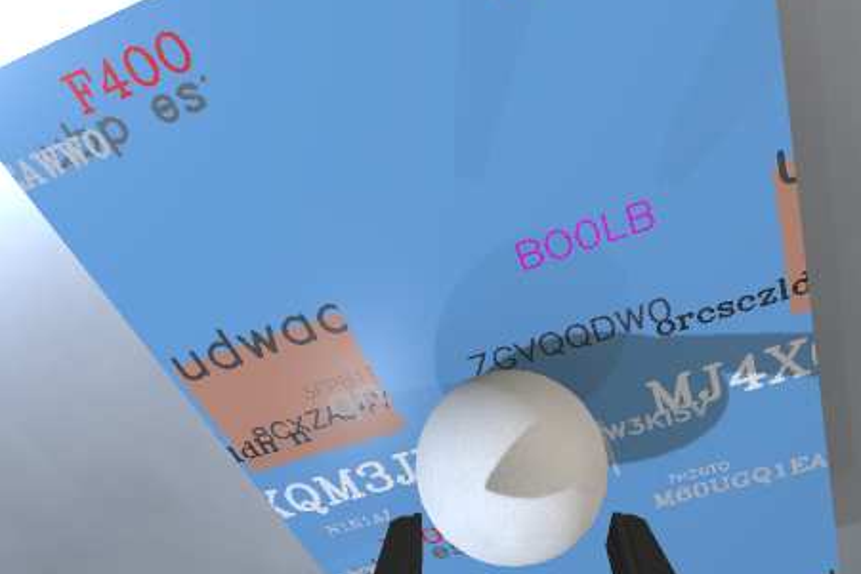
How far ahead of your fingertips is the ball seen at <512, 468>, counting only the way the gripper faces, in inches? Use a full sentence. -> For the fingertips to be even with the ball seen at <512, 468>, the arm must advance 0.6 inches.
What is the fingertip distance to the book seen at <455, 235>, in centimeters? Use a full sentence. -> From the end effector fingertips to the book seen at <455, 235> it is 6.1 centimeters.
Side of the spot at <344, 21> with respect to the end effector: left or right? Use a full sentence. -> Horizontally, the spot at <344, 21> is offset from the gripper to the left.
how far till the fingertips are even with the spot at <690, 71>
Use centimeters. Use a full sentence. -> Counting only the direction the gripper points, the spot at <690, 71> is ahead of the jaw tips by 5.2 centimeters.
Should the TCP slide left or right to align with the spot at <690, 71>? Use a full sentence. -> Compared with the jaws, the spot at <690, 71> is off to the right.
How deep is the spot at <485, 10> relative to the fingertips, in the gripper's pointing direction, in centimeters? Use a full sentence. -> In the gripper's forward direction, the gap from the tips to the spot at <485, 10> measures 5.3 centimeters.
